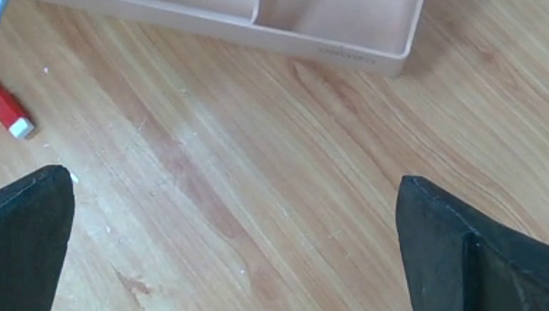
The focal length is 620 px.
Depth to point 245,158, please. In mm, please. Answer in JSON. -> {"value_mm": 359}
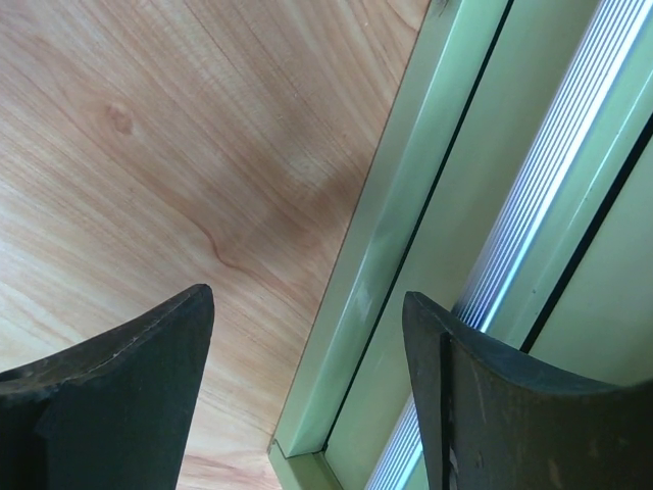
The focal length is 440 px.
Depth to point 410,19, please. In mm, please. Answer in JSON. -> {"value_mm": 156}
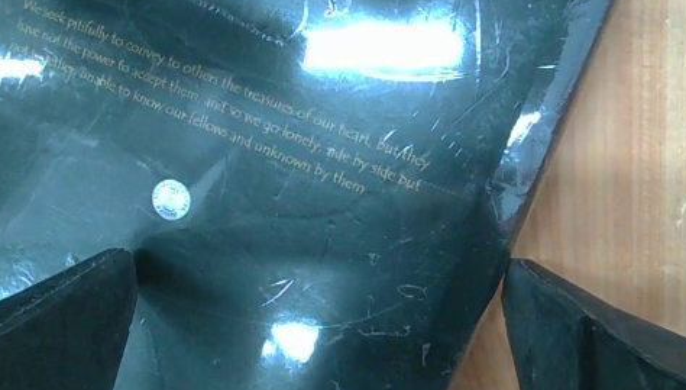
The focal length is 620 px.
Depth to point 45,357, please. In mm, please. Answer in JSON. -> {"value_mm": 105}
